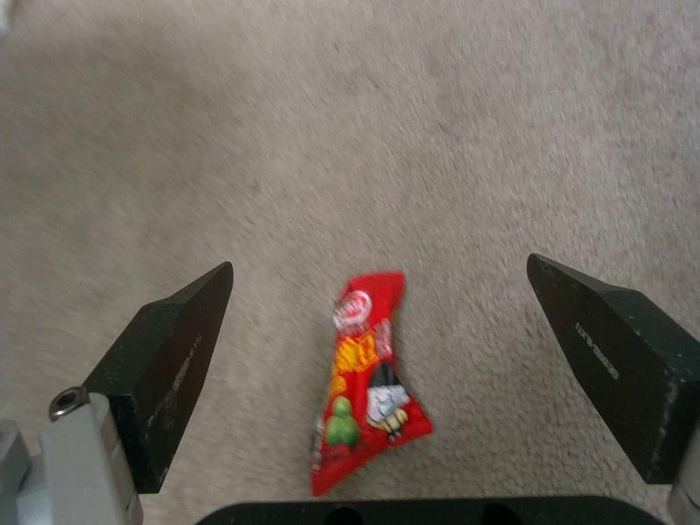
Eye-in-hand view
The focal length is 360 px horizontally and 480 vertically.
The red snack packet @ 364,364 has a depth from the camera of 16.5 centimeters.
Pixel 342,117 is at a depth of 23.9 centimeters.
In camera coordinates, pixel 132,184 has a depth of 23.5 centimeters.
Comparing pixel 628,383 and pixel 609,167, the more distant object is pixel 609,167.
The depth of pixel 100,117 is 25.7 centimeters.
Seen from the camera, pixel 557,86 lies at a depth of 23.5 centimeters.
Looking through the camera, pixel 407,40 is about 25.8 centimeters away.
